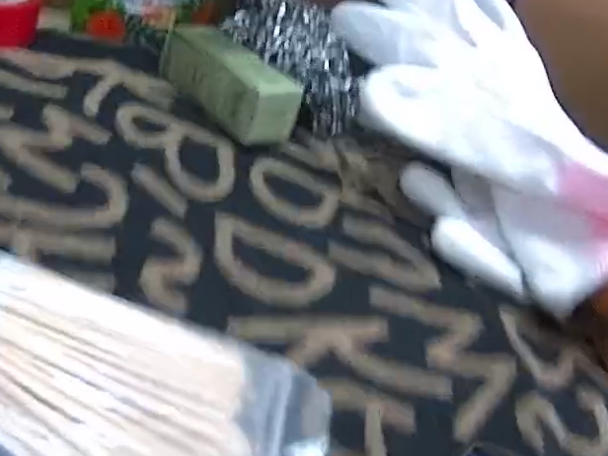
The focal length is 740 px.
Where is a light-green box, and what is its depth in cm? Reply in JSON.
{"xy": [247, 96], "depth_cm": 25.9}
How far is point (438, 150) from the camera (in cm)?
24.9
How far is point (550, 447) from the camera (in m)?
0.205
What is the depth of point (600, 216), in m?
0.237
